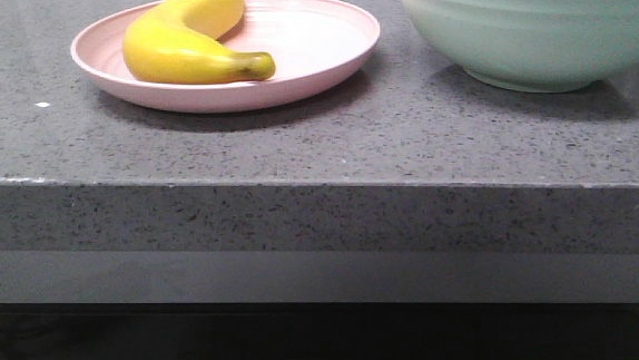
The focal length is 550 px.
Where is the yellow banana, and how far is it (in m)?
(177, 41), 0.285 m
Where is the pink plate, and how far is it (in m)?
(315, 39), 0.429 m
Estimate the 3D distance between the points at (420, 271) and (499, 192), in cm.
7.3
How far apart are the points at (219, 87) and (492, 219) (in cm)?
14.9
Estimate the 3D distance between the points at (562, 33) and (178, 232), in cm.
21.3
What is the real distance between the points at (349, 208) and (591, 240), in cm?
11.7
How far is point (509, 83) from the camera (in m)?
0.34
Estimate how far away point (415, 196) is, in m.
0.25
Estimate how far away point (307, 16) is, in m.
0.45
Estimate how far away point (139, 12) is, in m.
0.41
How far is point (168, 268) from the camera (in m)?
0.29
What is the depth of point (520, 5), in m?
0.27
